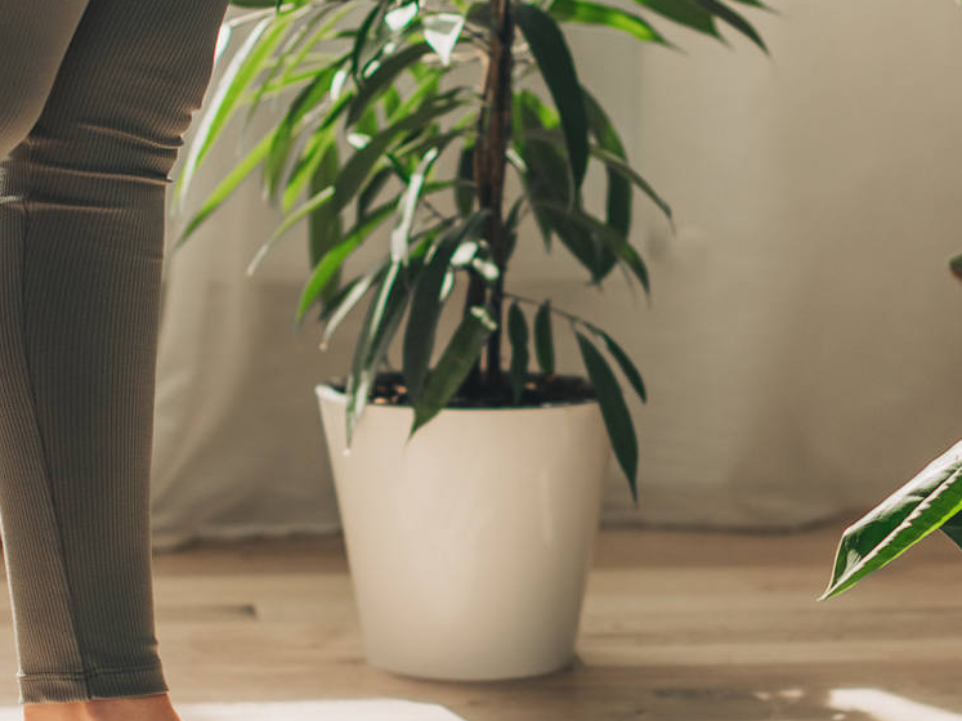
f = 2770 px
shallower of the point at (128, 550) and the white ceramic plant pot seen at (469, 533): The point at (128, 550)
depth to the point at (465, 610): 2.12 metres
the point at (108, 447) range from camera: 1.49 metres
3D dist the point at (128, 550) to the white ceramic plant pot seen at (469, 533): 0.63 metres
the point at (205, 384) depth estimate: 2.81 metres
